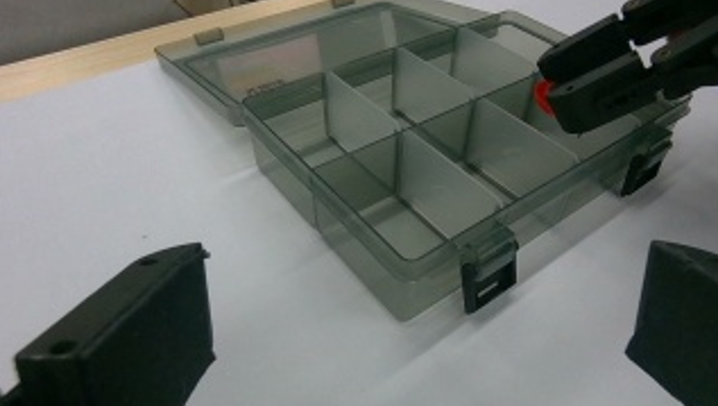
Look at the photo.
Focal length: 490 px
the box seen at (359, 230)-the point at (436, 157) closer to camera - the box seen at (359, 230)
more distant of the point at (32, 21) / the point at (300, 314) - the point at (32, 21)
depth margin the point at (676, 232) over the point at (383, 282) - 40 millimeters
depth gap the point at (64, 221) vs the point at (526, 354) - 54 millimeters
